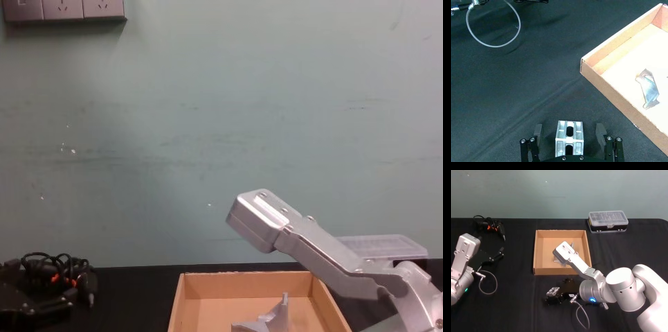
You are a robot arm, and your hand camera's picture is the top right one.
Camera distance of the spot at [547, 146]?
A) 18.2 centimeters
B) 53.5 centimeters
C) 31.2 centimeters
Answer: A) 18.2 centimeters
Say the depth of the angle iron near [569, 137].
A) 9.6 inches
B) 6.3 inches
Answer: B) 6.3 inches
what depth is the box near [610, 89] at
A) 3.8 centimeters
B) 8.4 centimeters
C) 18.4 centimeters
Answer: C) 18.4 centimeters
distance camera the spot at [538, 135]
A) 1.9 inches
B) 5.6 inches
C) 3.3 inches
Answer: B) 5.6 inches
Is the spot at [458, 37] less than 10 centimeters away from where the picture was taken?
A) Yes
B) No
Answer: B) No
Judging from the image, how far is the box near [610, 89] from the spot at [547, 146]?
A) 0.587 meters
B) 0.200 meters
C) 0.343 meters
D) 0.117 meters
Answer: D) 0.117 meters
